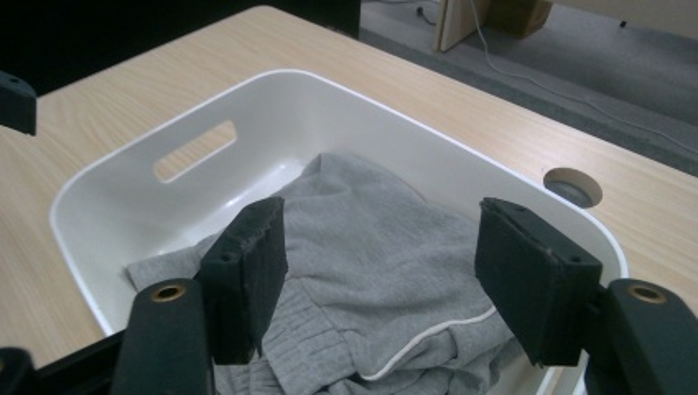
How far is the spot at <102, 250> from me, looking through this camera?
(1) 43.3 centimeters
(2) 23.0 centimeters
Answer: 2
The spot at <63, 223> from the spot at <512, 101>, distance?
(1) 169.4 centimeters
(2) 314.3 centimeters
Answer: 1
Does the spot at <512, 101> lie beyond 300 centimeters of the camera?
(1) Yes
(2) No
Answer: 2
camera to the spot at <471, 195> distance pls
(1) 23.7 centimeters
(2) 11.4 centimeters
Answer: 1
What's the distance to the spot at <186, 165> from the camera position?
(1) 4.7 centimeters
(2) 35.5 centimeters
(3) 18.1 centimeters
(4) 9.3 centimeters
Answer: 2
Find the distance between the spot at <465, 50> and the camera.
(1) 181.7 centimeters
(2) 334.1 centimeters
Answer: 1
